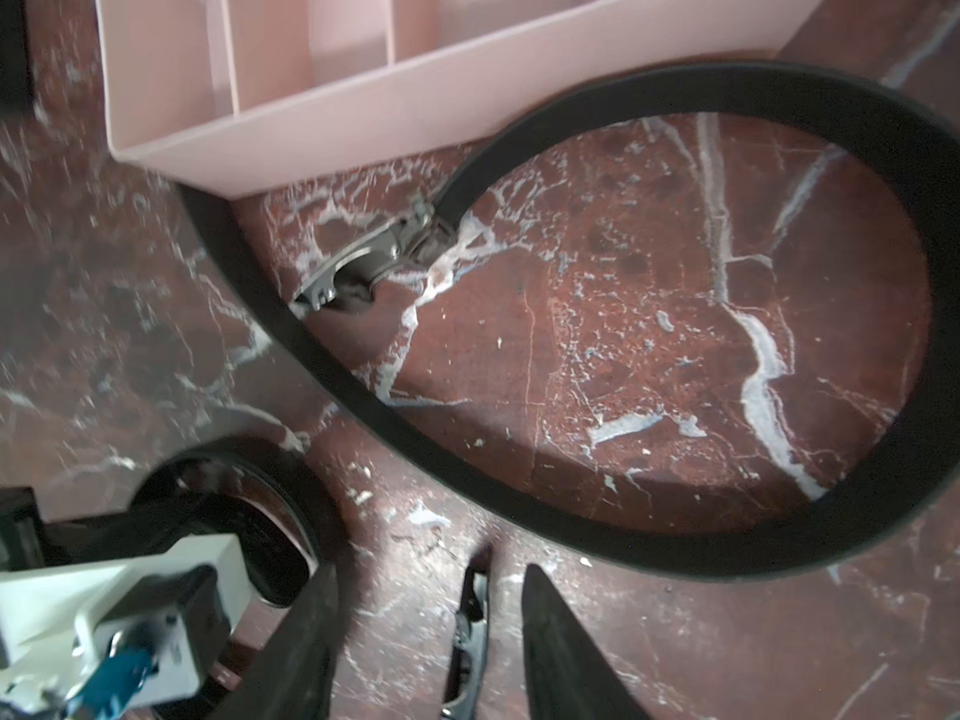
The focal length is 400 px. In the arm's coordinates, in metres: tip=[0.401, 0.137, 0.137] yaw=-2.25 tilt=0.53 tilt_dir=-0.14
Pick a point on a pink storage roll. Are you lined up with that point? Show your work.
Pink storage roll: pixel (359, 124)
Spot straight below the gripper: (496, 454)
Gap right in the image ≈ -0.055 m
Gap up in the image ≈ 0.145 m
Image right, in the arm's axes = (cos(yaw), sin(yaw)) = (cos(-2.25), sin(-2.25)) = (-0.628, -0.778)
Image up, in the arm's axes = (-sin(yaw), cos(yaw)) = (0.778, -0.628)
Move = gap right · image right + gap up · image up = -0.055 · (-0.628, -0.778) + 0.145 · (0.778, -0.628) = (0.147, -0.048) m
Goal = tip + move = (0.401, 0.137) + (0.147, -0.048) = (0.548, 0.089) m
Length of the move = √(0.147² + (-0.048)²) = 0.155 m
Lined up (within 0.02 m)? 0.155 ≥ 0.02, so no
